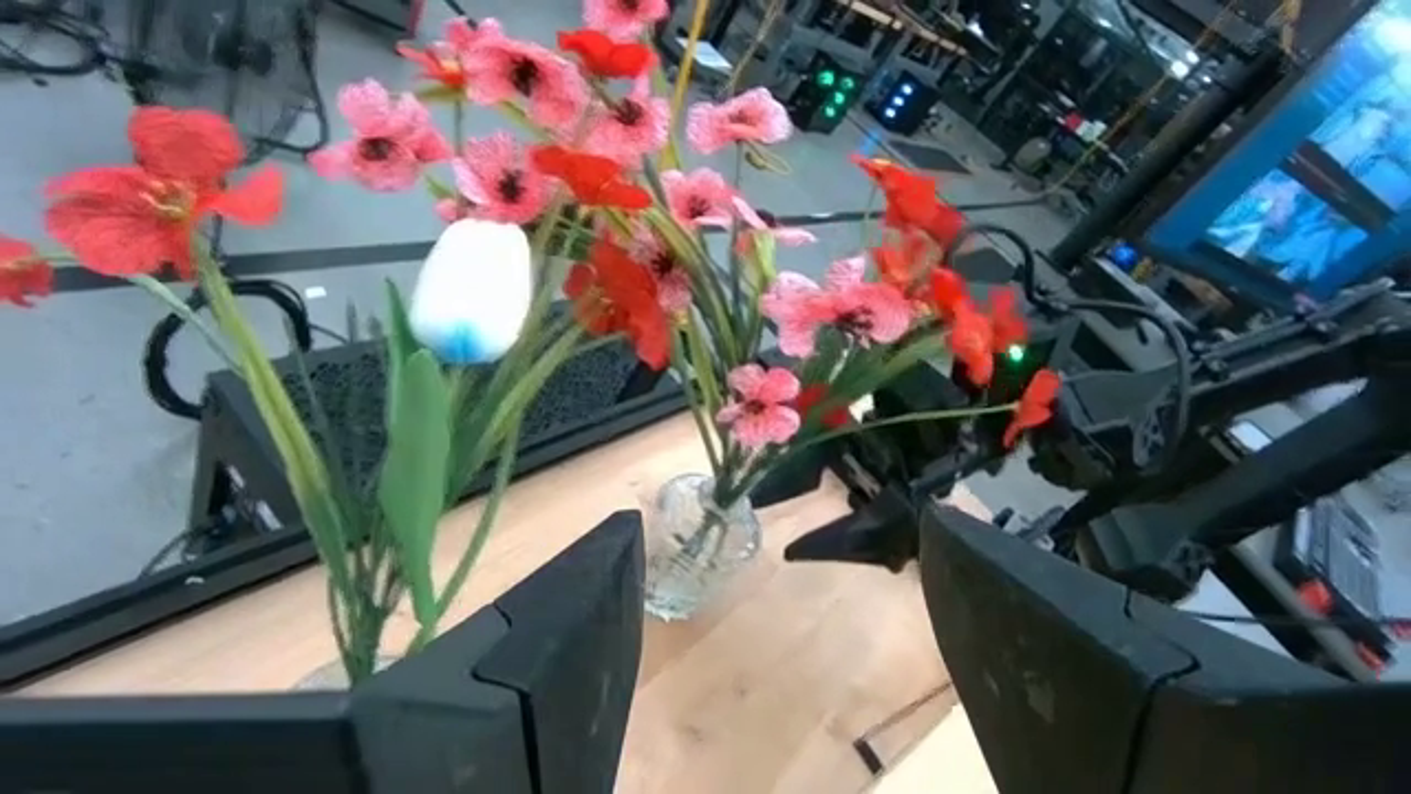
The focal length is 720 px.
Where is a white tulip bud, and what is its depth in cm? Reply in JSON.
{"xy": [472, 296], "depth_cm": 22.0}
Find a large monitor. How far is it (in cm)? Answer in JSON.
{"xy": [1286, 223], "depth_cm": 106.5}
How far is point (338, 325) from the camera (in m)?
1.611
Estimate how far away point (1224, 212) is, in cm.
100.3
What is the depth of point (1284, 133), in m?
0.922
